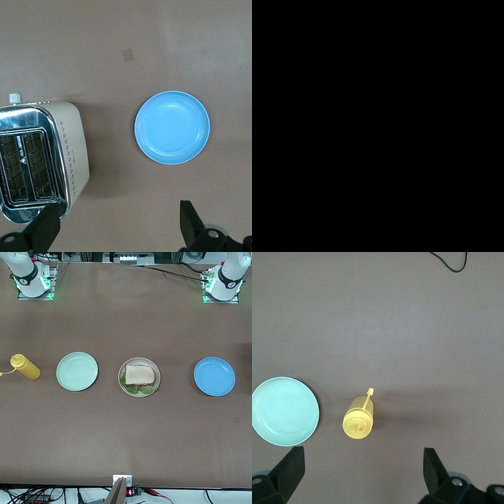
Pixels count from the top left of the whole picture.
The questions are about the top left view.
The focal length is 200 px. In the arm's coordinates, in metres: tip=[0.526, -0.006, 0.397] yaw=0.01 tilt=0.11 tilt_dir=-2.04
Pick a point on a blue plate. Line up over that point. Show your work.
Blue plate: at (172, 127)
Spot straight below the gripper: (136, 125)
Error right in the picture ≈ 0.096 m
Error up in the picture ≈ -0.009 m
Picture right, in the arm's axes = (cos(yaw), sin(yaw)) = (cos(0.01), sin(0.01)) = (1.000, 0.010)
Picture up, in the arm's axes = (-sin(yaw), cos(yaw)) = (-0.010, 1.000)
Move = error right × picture right + error up × picture up = 0.096 × (1.000, 0.010) + (-0.009) × (-0.010, 1.000) = (0.096, -0.008) m
New position = tip + move = (0.526, -0.006) + (0.096, -0.008) = (0.622, -0.014) m
Length of the move = √(0.096² + (-0.008)²) = 0.096 m
Lined up before moving (within 0.02 m)? 0.096 ≥ 0.02, so no
